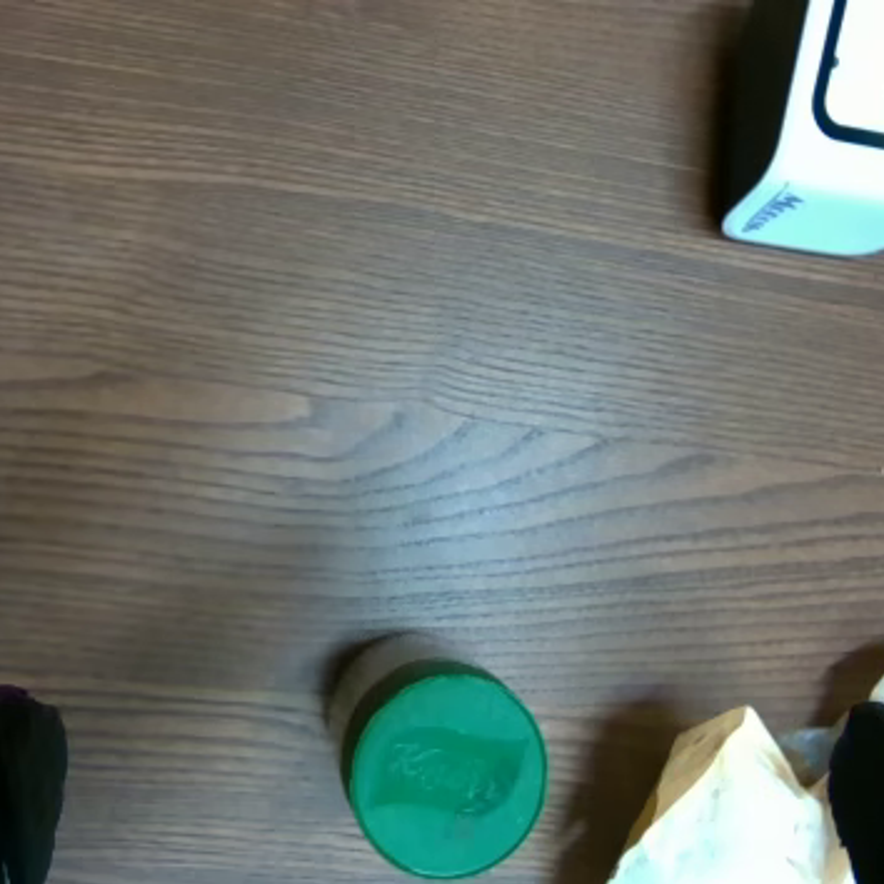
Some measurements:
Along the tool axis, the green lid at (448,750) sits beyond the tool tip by 12 cm.
